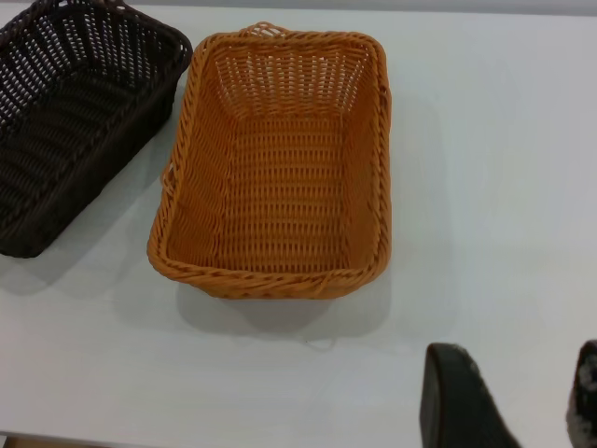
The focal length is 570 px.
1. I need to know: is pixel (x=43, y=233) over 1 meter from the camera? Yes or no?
No
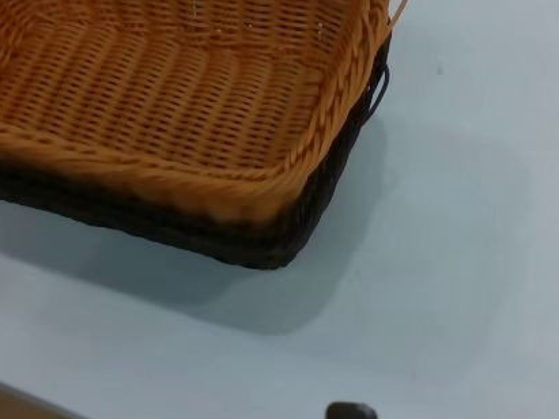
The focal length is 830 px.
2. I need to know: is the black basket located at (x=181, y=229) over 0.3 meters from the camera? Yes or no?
Yes
